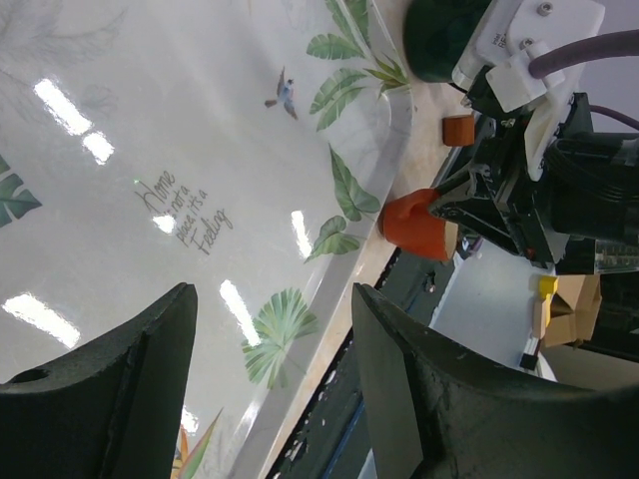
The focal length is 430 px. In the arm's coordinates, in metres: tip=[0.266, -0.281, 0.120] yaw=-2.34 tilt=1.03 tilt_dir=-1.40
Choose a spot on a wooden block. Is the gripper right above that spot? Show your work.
Wooden block: pixel (458, 125)
Going straight down, the gripper lands at: (139, 262)
Error right in the image ≈ 0.356 m
Error up in the image ≈ 0.107 m
Image right, in the arm's axes = (cos(yaw), sin(yaw)) = (cos(-2.34), sin(-2.34)) = (-0.696, -0.718)
Image up, in the arm's axes = (-sin(yaw), cos(yaw)) = (0.718, -0.696)
Move = error right · image right + error up · image up = 0.356 · (-0.696, -0.718) + 0.107 · (0.718, -0.696) = (-0.171, -0.330) m
Goal = tip + move = (0.266, -0.281) + (-0.171, -0.330) = (0.095, -0.611) m
Length of the move = √((-0.171)² + (-0.330)²) = 0.372 m
Lined up (within 0.02 m)? 0.372 ≥ 0.02, so no
